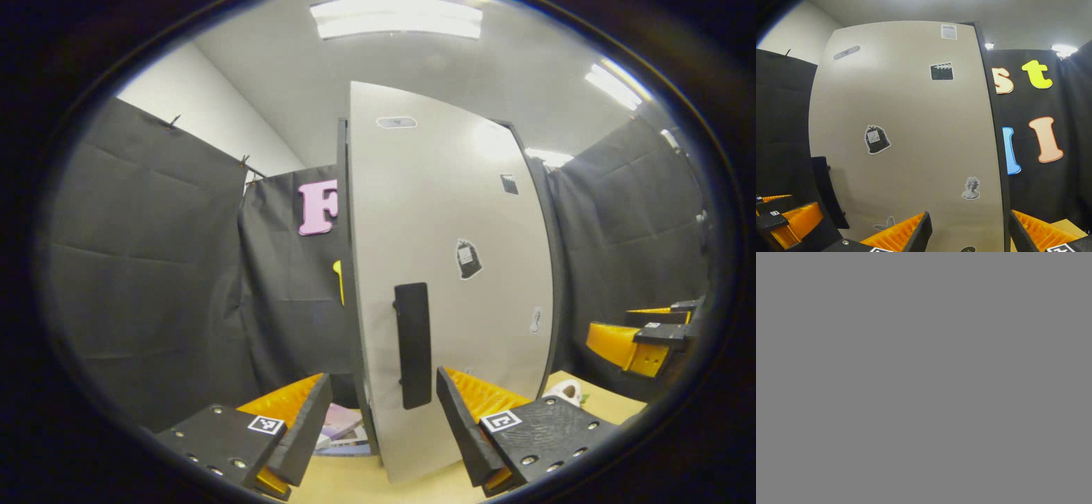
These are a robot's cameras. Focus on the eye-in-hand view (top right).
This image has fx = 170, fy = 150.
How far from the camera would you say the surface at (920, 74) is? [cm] 28.1 cm
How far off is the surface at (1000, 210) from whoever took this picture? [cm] 24.9 cm
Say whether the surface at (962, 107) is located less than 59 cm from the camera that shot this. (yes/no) Yes
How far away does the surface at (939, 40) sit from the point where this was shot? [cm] 30.2 cm
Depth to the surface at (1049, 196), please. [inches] 23.3 in
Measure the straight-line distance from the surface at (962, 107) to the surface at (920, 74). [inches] 4.1 in
